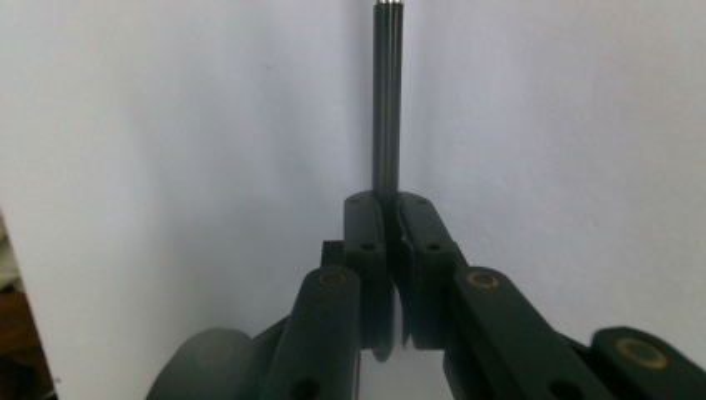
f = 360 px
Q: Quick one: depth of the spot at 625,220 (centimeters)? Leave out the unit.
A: 12.0
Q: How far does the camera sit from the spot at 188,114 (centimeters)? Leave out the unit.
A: 12.3
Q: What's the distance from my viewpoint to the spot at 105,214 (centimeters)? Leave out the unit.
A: 12.6
